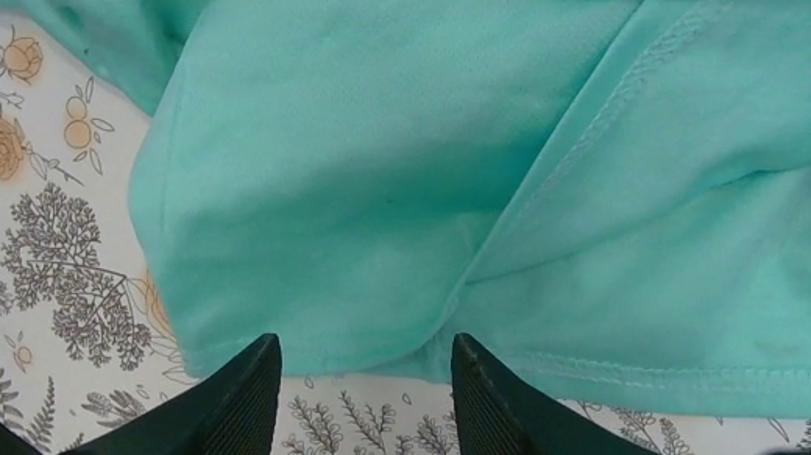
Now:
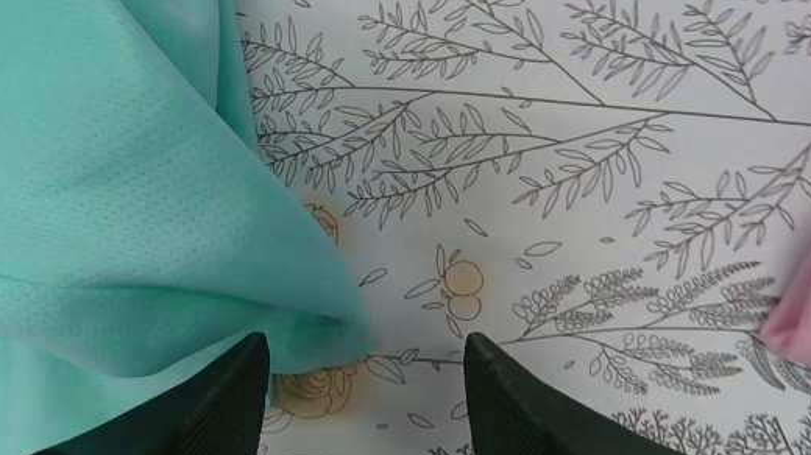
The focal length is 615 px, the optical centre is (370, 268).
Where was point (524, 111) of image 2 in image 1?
out of view
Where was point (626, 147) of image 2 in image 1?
out of view
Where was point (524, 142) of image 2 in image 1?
out of view
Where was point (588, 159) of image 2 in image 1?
out of view
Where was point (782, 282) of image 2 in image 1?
out of view
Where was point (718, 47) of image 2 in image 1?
out of view
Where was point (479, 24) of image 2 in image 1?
out of view
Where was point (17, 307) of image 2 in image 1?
out of view
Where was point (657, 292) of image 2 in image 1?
out of view
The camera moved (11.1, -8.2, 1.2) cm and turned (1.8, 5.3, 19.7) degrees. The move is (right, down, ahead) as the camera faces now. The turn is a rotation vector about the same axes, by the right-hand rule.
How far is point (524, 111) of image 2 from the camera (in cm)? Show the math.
Match in image 1: out of view, so can't triangulate
Estimated depth ≈ 15.3 cm
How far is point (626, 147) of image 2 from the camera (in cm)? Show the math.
Match in image 1: out of view, so can't triangulate
Estimated depth ≈ 15.2 cm
